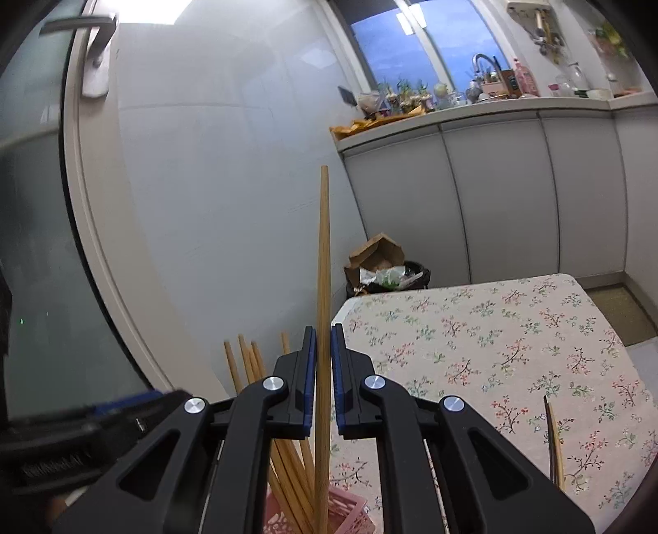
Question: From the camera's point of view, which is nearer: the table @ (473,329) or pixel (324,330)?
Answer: pixel (324,330)

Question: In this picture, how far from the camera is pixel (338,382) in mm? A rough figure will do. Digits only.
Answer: 80

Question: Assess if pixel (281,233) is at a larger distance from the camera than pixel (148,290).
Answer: Yes

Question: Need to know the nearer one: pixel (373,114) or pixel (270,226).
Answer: pixel (270,226)

